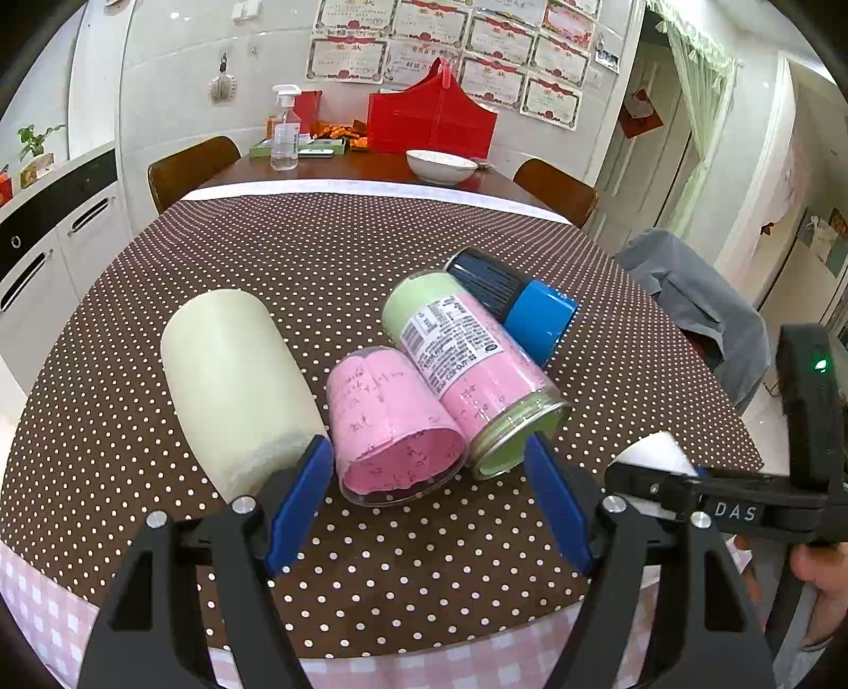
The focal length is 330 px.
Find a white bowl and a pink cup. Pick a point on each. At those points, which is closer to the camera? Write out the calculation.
White bowl: pixel (441, 166), depth: about 62.0 cm
Pink cup: pixel (392, 424), depth: about 13.4 cm
Depths: 13.4 < 62.0
Closer to the camera: pink cup
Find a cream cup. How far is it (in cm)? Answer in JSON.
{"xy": [239, 382], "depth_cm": 12.9}
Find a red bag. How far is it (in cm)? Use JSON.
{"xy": [430, 117], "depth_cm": 83.3}
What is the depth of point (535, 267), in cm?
42.6
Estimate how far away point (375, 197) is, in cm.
51.6
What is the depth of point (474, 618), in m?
0.125
